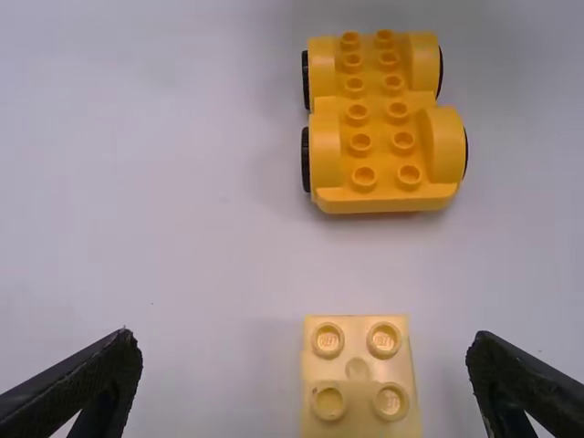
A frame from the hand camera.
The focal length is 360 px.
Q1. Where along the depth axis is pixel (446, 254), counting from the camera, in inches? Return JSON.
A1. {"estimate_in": 5.4}

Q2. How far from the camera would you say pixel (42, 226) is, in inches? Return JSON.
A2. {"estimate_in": 6.1}

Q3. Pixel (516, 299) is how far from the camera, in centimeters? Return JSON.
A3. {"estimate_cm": 12.6}

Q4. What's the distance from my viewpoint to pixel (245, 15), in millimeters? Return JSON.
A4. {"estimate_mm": 220}

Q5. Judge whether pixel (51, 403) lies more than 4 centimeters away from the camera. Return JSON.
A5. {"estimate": true}

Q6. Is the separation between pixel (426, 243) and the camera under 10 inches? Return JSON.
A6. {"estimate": true}

